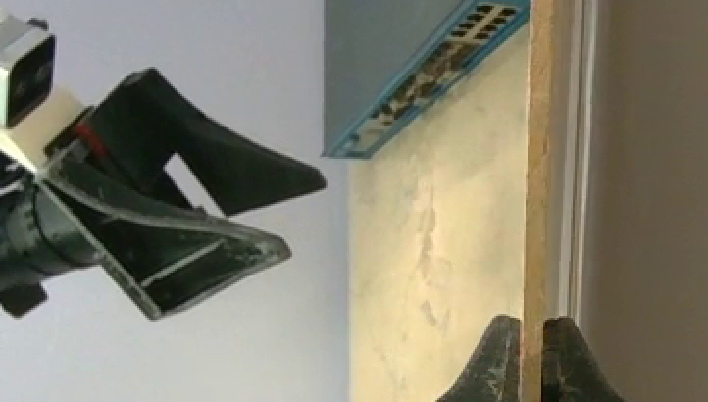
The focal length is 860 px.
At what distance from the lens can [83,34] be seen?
3.187 feet

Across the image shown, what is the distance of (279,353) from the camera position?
37.51 inches

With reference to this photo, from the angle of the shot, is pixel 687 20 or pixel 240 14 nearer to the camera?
pixel 687 20

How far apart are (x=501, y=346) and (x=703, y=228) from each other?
0.22m

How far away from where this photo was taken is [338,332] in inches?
38.01

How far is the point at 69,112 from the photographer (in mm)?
507

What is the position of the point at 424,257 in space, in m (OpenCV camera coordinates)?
(0.057, 0.044, 0.669)

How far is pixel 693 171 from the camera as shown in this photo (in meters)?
0.32

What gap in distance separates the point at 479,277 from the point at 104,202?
22.5cm

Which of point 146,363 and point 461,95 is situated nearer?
point 461,95

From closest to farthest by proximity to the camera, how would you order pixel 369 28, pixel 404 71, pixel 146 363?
pixel 404 71
pixel 369 28
pixel 146 363

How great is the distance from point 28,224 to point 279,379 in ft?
1.57

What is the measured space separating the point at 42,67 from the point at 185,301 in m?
0.14

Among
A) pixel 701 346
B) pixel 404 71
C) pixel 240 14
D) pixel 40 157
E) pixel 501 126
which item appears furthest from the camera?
pixel 240 14

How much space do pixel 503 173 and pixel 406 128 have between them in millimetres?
227

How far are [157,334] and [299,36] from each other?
0.36 metres

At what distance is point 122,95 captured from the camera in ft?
1.72

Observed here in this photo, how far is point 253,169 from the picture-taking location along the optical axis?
0.53 m

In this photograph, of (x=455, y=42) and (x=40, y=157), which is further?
(x=455, y=42)

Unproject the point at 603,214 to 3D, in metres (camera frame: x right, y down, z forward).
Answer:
(0.116, 0.006, 0.385)

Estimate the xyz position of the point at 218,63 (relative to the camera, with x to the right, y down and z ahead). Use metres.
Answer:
(-0.141, -0.149, 0.995)

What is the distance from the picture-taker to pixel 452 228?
0.61 meters

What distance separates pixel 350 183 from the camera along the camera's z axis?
0.94 m
